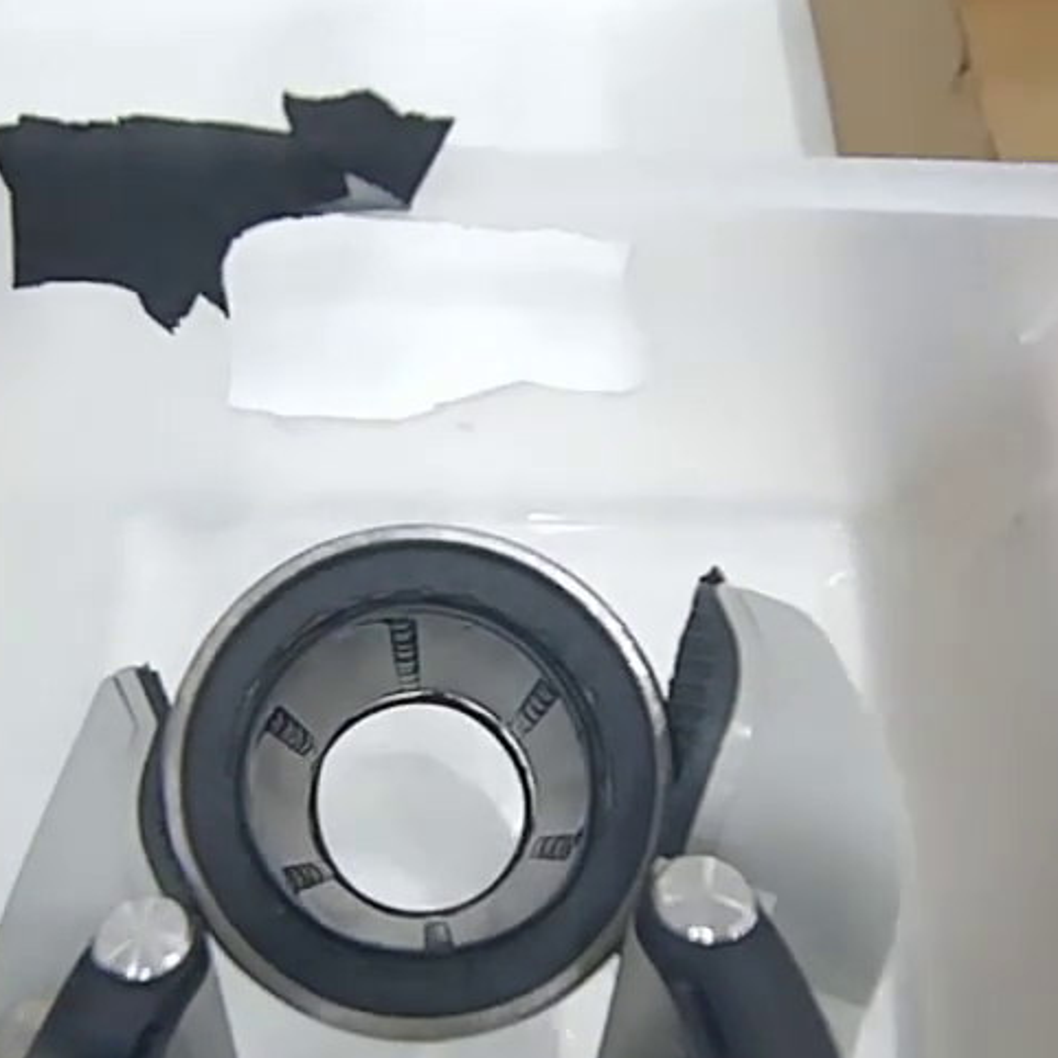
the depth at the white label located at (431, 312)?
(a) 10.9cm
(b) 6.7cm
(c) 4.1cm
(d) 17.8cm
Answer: (d)
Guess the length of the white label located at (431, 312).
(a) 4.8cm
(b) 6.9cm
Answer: (b)
